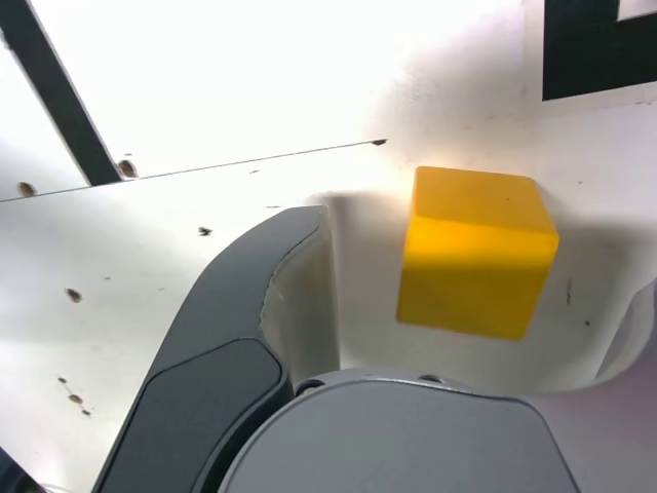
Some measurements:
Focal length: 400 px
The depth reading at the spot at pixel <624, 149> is 12.5 centimeters.
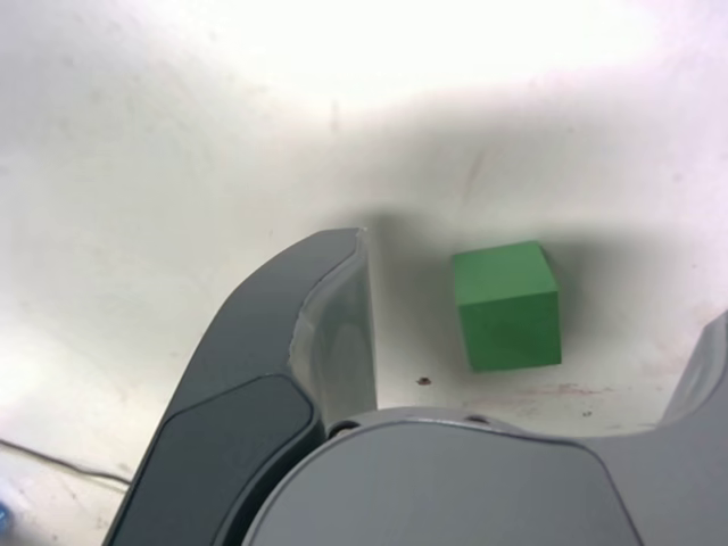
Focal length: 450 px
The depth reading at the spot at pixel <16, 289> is 25.2 centimeters.
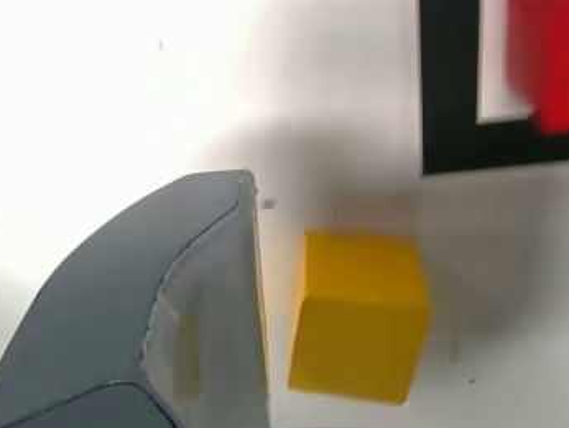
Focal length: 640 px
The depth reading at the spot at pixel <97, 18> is 19.7 centimeters.
